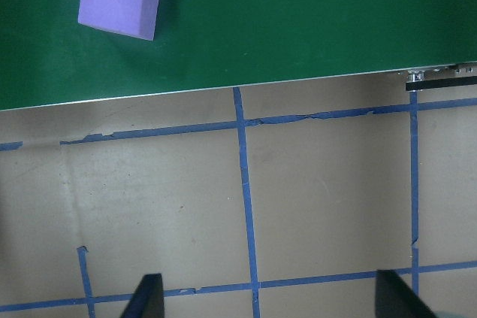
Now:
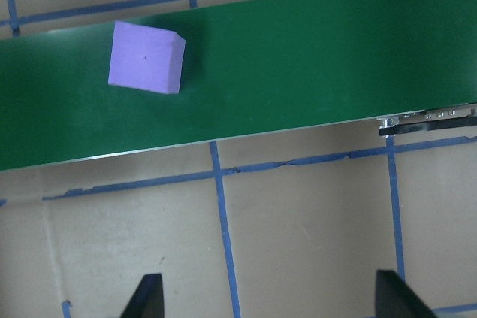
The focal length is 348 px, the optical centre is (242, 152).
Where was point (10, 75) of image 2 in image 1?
out of view
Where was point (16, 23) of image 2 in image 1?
out of view
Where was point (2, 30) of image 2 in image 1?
out of view
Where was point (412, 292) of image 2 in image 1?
on the gripper
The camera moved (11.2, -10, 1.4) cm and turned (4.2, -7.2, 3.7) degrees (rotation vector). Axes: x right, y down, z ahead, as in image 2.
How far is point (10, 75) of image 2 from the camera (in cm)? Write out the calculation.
In image 1: out of view, so can't triangulate
Depth ≈ 39.4 cm
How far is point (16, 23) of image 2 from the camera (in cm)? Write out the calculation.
In image 1: out of view, so can't triangulate
Depth ≈ 47.5 cm
